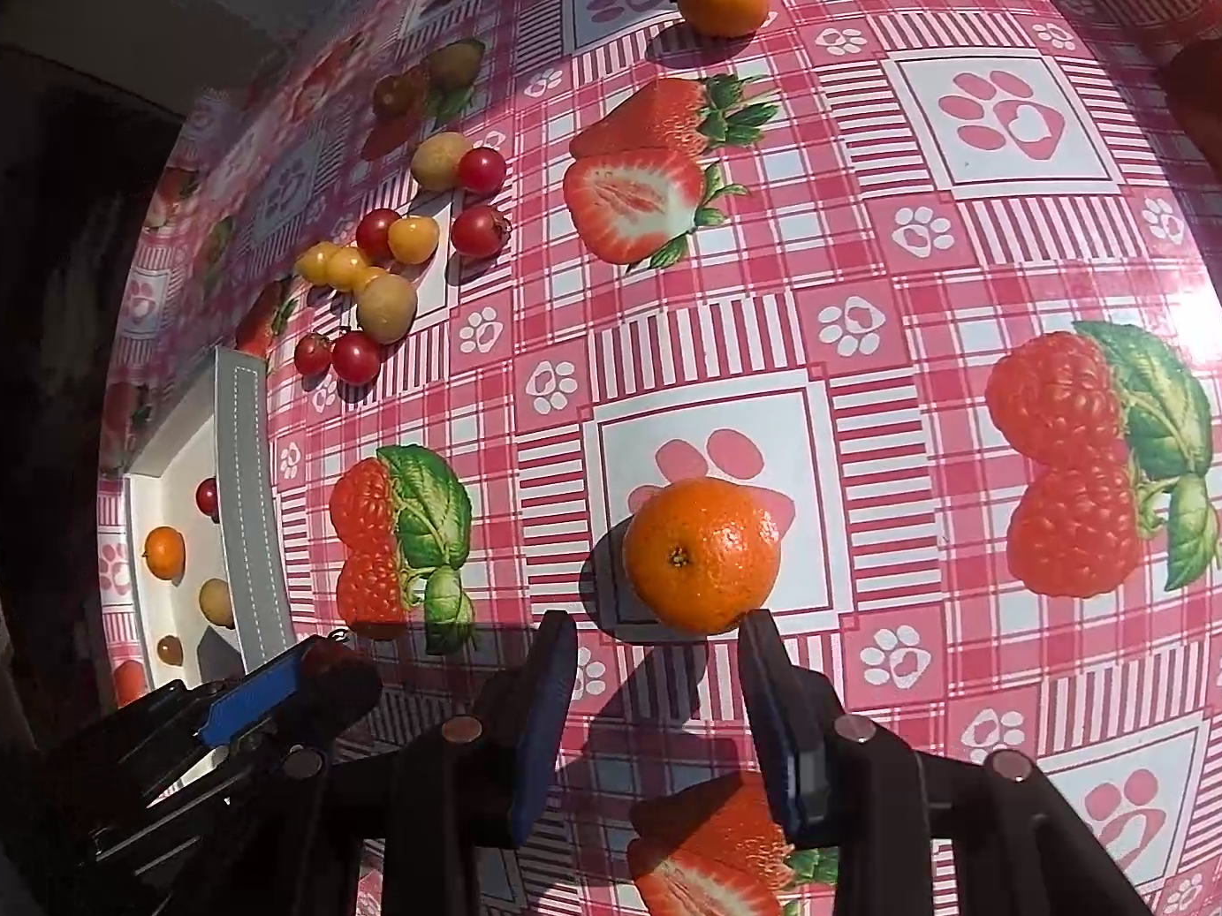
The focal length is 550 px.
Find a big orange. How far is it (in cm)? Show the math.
Pixel: (700, 547)
Edge pixels: (645, 603), (761, 504)
Size in pixels = sqrt((761 - 645)^2 + (603 - 504)^2) = 153 px
Real size ≈ 3.5 cm
Depth = focal length * real size / size in pixels = 550 * 3.5 / 153 = 12.6 cm
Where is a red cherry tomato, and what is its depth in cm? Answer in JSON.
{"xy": [483, 168], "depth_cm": 18.0}
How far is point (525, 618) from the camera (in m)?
0.176
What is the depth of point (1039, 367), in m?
0.125
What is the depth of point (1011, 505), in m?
0.127
